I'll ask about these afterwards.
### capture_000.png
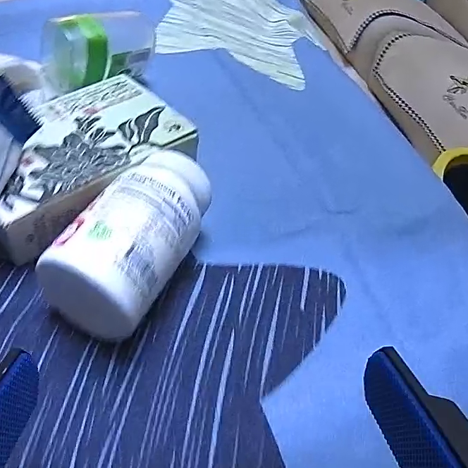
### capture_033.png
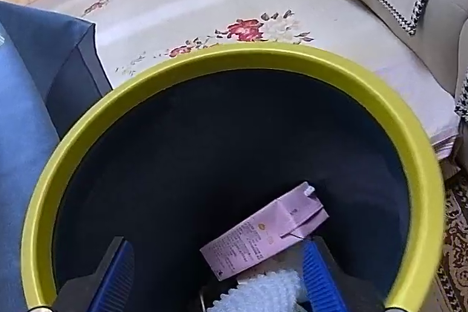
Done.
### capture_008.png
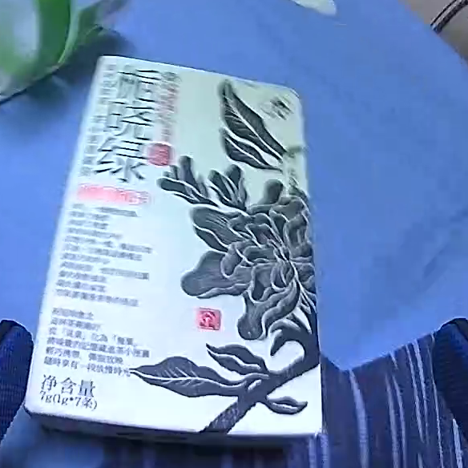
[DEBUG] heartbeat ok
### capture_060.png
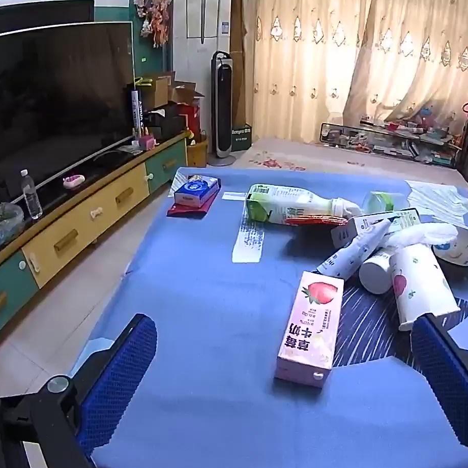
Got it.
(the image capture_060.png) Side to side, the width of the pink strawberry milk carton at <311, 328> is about 0.048 metres.
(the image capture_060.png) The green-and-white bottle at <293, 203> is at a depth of 0.470 metres.
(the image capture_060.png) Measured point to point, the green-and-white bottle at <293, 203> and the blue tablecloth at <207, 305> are 0.204 metres apart.
